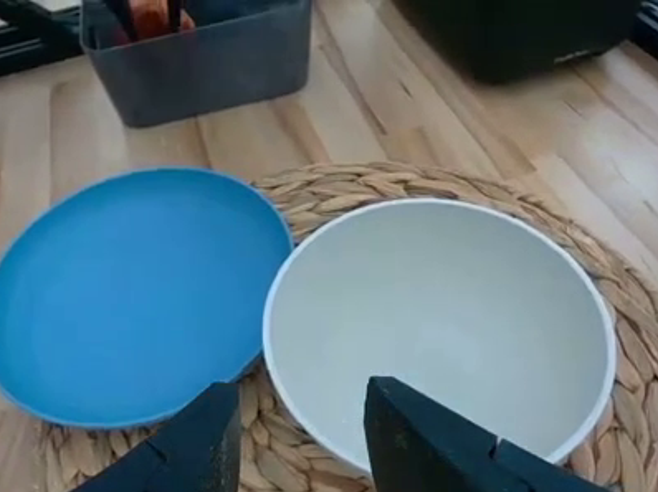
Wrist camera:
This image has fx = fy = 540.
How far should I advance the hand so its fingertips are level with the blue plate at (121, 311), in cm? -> Depth-wise, along the approach, the blue plate at (121, 311) lies in front of the fingers by 22.8 cm.
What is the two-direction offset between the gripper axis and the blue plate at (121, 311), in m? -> To line the gripper up with the blue plate at (121, 311) in its own frame, it should move 0.100 m left and 0.073 m down.
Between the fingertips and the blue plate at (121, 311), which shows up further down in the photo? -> The fingertips are further down in the photo.
